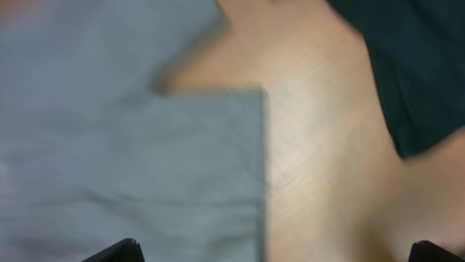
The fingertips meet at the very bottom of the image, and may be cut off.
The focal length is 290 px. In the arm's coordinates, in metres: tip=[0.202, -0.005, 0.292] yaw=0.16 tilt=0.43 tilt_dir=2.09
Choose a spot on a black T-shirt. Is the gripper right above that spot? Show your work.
Black T-shirt: at (437, 65)
Where the gripper would land: (310, 171)
Gap right in the image ≈ 0.155 m
Gap up in the image ≈ 0.136 m
Image right, in the arm's axes = (cos(yaw), sin(yaw)) = (cos(0.16), sin(0.16)) = (0.987, 0.159)
Image up, in the arm's axes = (-sin(yaw), cos(yaw)) = (-0.159, 0.987)
Move = gap right × image right + gap up × image up = 0.155 × (0.987, 0.159) + 0.136 × (-0.159, 0.987) = (0.131, 0.159) m
Goal = tip + move = (0.202, -0.005) + (0.131, 0.159) = (0.333, 0.154) m
Distance to move = √(0.131² + 0.159²) = 0.206 m
Lined up (within 0.02 m)? 0.206 ≥ 0.02, so no
